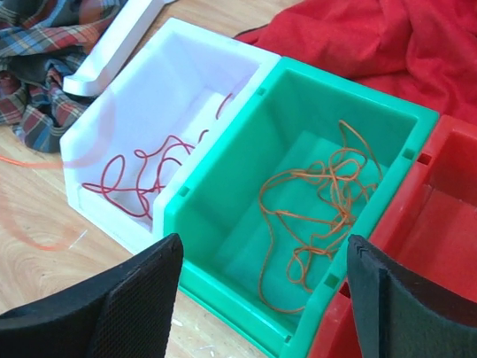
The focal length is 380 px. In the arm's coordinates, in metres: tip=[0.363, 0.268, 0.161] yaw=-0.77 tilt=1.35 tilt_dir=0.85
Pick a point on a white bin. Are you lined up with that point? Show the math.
White bin: at (194, 67)
Spot straight below the gripper: (313, 312)
Error right in the picture ≈ -0.100 m
Error up in the picture ≈ 0.219 m
Picture right, in the arm's axes = (cos(yaw), sin(yaw)) = (cos(-0.77), sin(-0.77)) = (0.718, -0.696)
Picture up, in the arm's axes = (-sin(yaw), cos(yaw)) = (0.696, 0.718)
Move = error right × picture right + error up × picture up = -0.100 × (0.718, -0.696) + 0.219 × (0.696, 0.718) = (0.081, 0.227) m
New position = tip + move = (0.363, 0.268) + (0.081, 0.227) = (0.444, 0.495) m
Distance to move = √(0.081² + 0.227²) = 0.241 m
Lined up (within 0.02 m)? 0.241 ≥ 0.02, so no
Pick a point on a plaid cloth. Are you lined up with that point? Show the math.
Plaid cloth: at (3, 36)
Spot straight below the gripper: (313, 312)
Error right in the picture ≈ -0.310 m
Error up in the picture ≈ 0.278 m
Picture right, in the arm's axes = (cos(yaw), sin(yaw)) = (cos(-0.77), sin(-0.77)) = (0.718, -0.696)
Picture up, in the arm's axes = (-sin(yaw), cos(yaw)) = (0.696, 0.718)
Move = error right × picture right + error up × picture up = -0.310 × (0.718, -0.696) + 0.278 × (0.696, 0.718) = (-0.029, 0.415) m
New position = tip + move = (0.363, 0.268) + (-0.029, 0.415) = (0.334, 0.683) m
Distance to move = √((-0.029)² + 0.415²) = 0.416 m
Lined up (within 0.02 m)? 0.416 ≥ 0.02, so no
